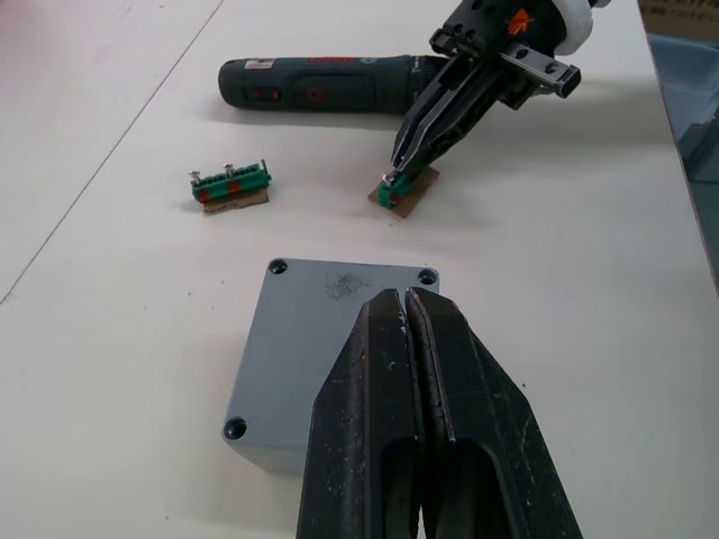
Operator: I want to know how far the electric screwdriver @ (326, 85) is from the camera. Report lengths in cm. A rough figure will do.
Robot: 30 cm.
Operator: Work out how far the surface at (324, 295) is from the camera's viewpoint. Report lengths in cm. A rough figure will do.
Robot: 17 cm.
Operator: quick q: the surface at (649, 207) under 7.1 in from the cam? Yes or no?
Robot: No.
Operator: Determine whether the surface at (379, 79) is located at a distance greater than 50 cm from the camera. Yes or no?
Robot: No.
